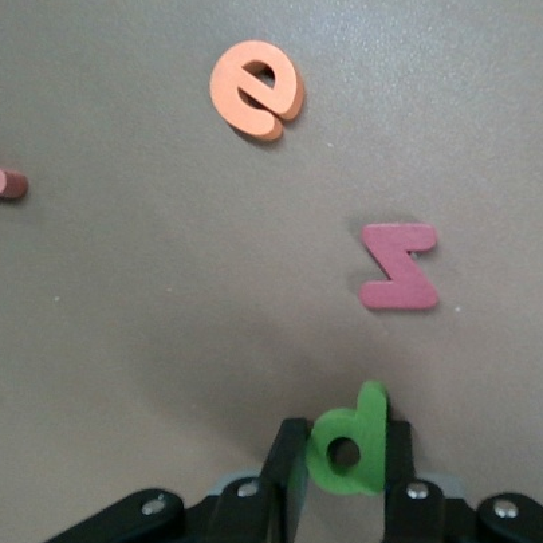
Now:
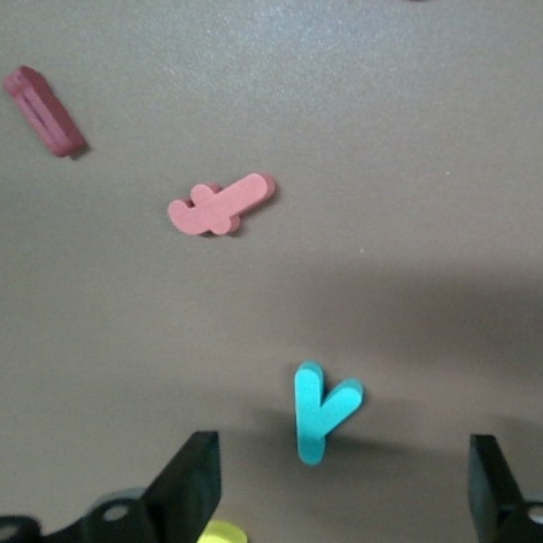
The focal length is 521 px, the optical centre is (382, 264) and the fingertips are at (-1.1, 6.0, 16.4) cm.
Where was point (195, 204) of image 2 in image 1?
out of view
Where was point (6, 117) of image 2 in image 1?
out of view
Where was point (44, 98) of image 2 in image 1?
out of view
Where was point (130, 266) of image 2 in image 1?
out of view
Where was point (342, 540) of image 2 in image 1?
out of view
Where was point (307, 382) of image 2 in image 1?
out of view
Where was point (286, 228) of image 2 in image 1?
[8, 233]
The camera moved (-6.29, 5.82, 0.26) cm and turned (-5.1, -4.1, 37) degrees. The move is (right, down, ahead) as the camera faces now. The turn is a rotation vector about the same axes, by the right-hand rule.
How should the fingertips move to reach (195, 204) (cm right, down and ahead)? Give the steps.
Same point in image 1: out of view, so can't triangulate
Depth by eye ≈ 16.4 cm
Right of the camera = (x − centre x) × depth / focal length = (195 − 382) × 16.4 / 521 = -5.9 cm
Down from the camera = (y − centre y) × depth / focal length = (204 − 264) × 16.4 / 521 = -1.9 cm
Offset = (right, down, depth) − fingertips = (-5.9, -1.9, 16.4) − (-1.1, 6.0, 16.4) = (-4.8, -7.9, 0.0) cm
Would the fingertips close on that exact spot? no
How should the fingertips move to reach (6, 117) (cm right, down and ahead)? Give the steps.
Same point in image 1: out of view, so can't triangulate
Depth by eye ≈ 17.1 cm
Right of the camera ≈ -12.5 cm
Down from the camera ≈ -4.9 cm
Offset = (right, down, depth) − fingertips = (-12.5, -4.9, 17.1) − (-1.1, 6.0, 16.4) = (-11.4, -10.9, 0.7) cm
Would the fingertips close on that exact spot? no
